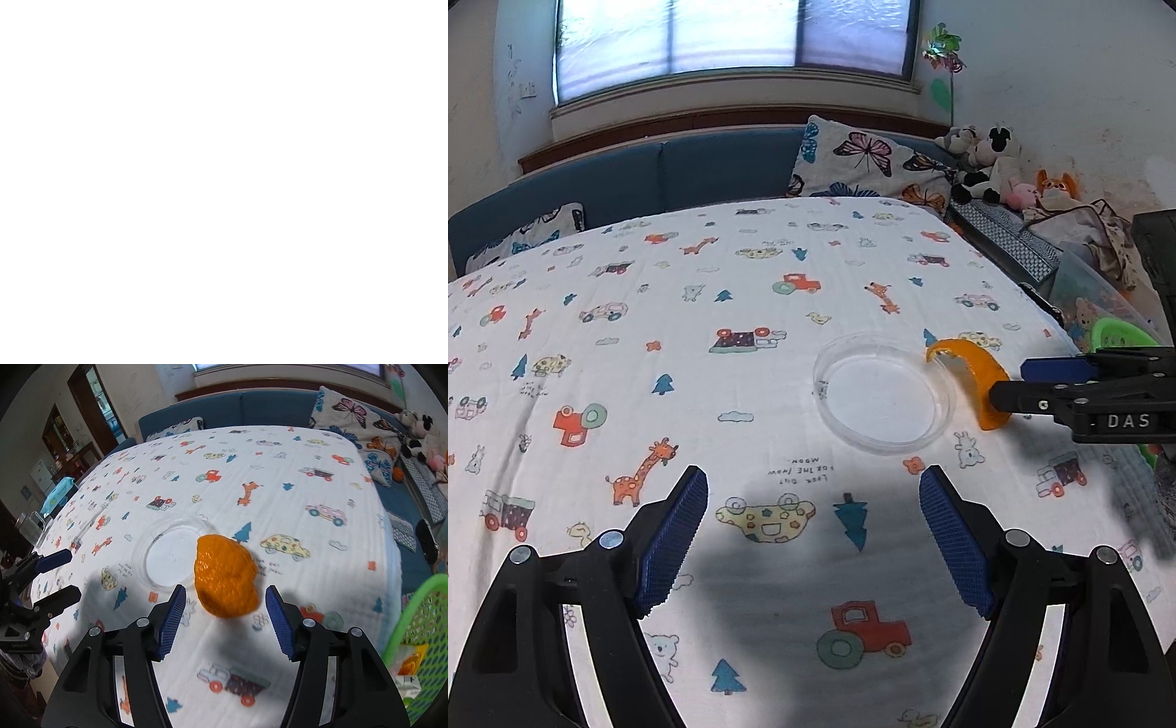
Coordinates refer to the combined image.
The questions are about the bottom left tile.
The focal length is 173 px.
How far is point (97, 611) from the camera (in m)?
0.167
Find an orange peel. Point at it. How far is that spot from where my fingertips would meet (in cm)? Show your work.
Where the fingertips would meet: at (227, 592), depth: about 12.9 cm
Orange peel: at (226, 576), depth: about 12.9 cm
Forward = object depth - fingertip depth = 12.9 - 12.9 = 0.0 cm
Right of the fingertips: about 0.0 cm
Down from the fingertips: about -1.2 cm
Straight-line distance = sqrt(forward^2 + right^2 + down^2) = sqrt(0.0^2 + 0.0^2 + (-1.2)^2) = 1.2 cm
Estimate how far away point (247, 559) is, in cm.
14.2
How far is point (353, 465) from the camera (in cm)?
21.9
